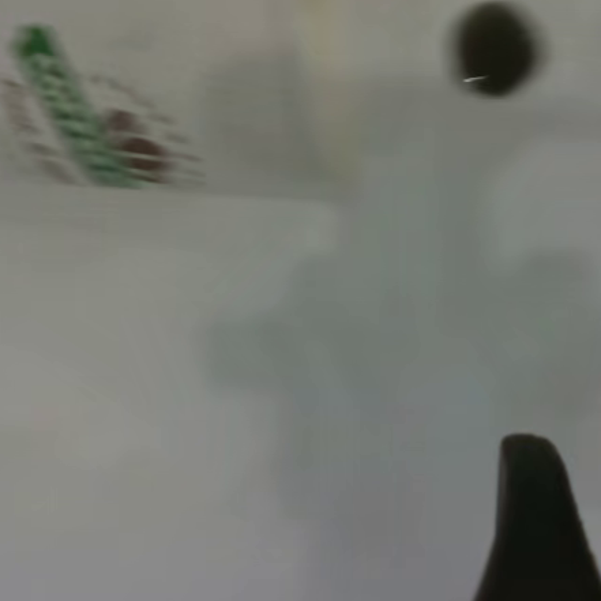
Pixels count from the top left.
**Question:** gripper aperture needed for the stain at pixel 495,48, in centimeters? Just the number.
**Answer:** 3.1

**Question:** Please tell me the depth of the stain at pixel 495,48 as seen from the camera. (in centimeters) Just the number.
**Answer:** 28.4

